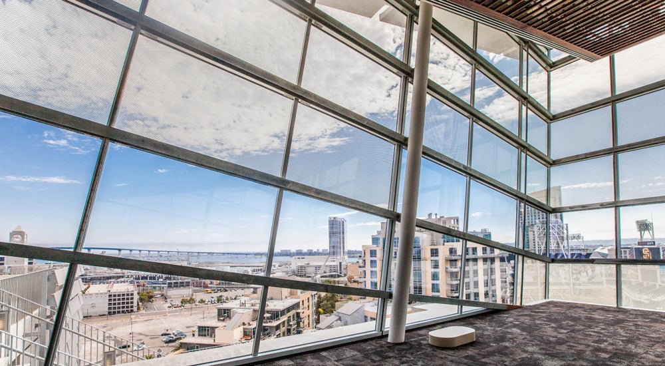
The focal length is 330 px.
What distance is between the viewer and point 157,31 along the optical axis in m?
4.17

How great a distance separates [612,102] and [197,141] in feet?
41.8

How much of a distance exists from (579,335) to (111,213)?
815cm

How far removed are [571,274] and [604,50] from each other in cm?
752

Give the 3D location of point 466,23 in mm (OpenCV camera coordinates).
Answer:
(3649, -4337, 9031)

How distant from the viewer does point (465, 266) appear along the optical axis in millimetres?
8359

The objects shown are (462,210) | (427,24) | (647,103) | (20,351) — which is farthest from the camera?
(647,103)

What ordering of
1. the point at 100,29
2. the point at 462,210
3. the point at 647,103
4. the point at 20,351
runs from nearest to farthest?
1. the point at 20,351
2. the point at 100,29
3. the point at 462,210
4. the point at 647,103

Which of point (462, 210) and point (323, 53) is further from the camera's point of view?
point (462, 210)

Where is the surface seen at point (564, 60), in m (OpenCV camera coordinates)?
(8.42, -4.43, 12.05)

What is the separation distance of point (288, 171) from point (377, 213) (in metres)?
2.08

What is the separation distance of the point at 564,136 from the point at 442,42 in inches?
269

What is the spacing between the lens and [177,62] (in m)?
4.43

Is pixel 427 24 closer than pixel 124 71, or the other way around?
pixel 124 71

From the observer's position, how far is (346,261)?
597cm

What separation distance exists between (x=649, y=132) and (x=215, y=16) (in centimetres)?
1231

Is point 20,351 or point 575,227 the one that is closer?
point 20,351

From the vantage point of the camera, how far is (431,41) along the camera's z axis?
814cm

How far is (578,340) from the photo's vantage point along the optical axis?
602cm

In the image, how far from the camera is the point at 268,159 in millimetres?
5109

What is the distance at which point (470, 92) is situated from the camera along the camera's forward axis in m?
8.96

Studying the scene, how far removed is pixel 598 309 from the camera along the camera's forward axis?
31.8 feet

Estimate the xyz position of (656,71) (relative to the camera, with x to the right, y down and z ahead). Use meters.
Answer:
(9.77, -3.36, 9.99)
